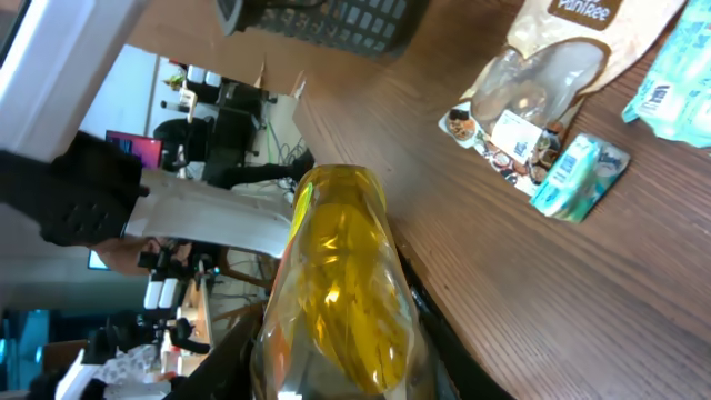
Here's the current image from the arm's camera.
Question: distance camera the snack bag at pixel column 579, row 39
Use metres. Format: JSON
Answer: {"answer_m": 0.349}

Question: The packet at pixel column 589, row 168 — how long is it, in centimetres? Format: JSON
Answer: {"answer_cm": 7.5}

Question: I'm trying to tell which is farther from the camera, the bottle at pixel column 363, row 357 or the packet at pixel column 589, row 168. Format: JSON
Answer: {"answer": "packet"}

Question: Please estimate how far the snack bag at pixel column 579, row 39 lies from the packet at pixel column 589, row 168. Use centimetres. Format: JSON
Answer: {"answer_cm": 14.4}

